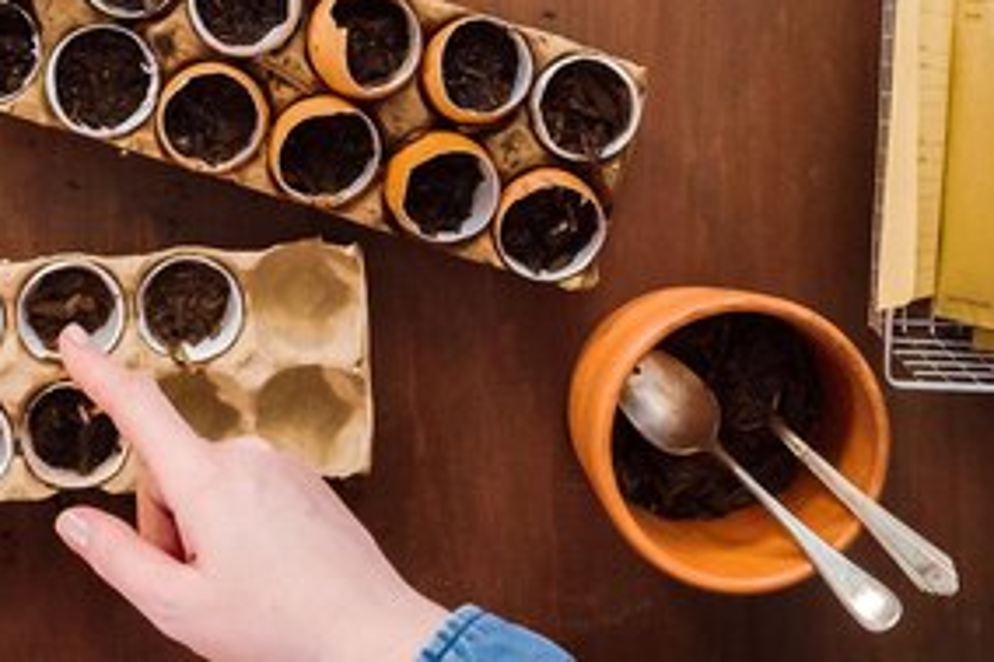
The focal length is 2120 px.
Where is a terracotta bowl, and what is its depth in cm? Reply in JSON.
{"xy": [747, 527], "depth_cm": 84.8}
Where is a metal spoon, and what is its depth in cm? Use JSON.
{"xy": [698, 429], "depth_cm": 83.6}
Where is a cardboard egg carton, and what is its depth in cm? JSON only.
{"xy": [274, 64], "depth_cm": 83.3}
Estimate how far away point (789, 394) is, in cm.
86.5
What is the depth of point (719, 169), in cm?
89.8
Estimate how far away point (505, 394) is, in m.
0.897
